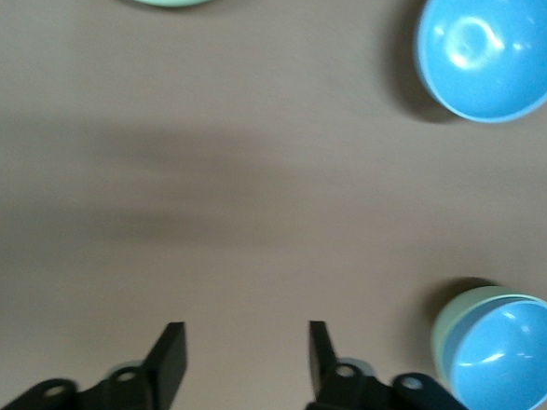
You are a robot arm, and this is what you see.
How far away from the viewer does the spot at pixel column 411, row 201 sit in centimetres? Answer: 38.5
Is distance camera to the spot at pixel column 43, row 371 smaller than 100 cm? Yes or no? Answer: Yes.
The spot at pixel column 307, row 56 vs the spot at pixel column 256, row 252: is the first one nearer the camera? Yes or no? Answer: Yes.
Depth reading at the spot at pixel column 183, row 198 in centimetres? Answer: 37.2
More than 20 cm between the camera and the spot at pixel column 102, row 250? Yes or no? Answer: Yes.
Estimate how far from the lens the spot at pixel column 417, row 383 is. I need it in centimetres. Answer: 10.4
